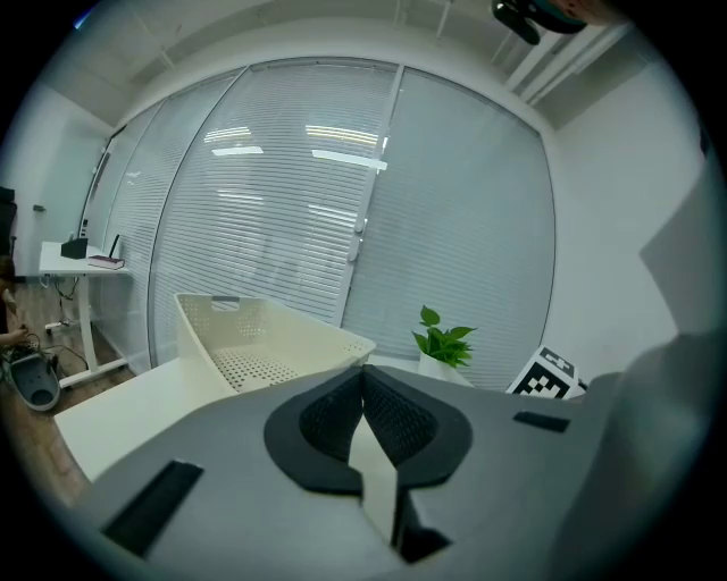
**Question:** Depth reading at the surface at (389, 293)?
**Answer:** about 62.7 cm

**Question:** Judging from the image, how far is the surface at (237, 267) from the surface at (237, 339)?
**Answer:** about 35.1 cm

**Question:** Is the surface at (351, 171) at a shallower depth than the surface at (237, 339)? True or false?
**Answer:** false

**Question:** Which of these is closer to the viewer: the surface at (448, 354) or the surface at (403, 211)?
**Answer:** the surface at (448, 354)

